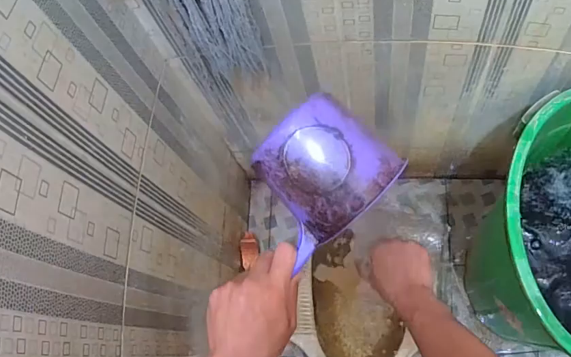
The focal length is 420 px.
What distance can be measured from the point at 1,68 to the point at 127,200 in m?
0.299

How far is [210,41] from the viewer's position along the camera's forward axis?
1.980 ft

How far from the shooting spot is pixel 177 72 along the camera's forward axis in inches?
29.78

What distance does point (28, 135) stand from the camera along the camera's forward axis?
1.282 feet

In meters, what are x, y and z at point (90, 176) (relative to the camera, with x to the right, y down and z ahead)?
(-0.257, -0.007, 0.510)

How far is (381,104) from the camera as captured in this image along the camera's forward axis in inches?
32.43

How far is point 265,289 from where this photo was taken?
39.2 cm

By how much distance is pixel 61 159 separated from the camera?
17.75 inches

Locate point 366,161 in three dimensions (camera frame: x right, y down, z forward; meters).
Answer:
(0.077, -0.017, 0.399)

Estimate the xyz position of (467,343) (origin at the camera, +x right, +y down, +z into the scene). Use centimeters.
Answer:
(17.8, 16.1, 36.2)

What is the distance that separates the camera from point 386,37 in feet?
2.064

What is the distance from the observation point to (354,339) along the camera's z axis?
1.061m

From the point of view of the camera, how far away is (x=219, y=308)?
1.281ft
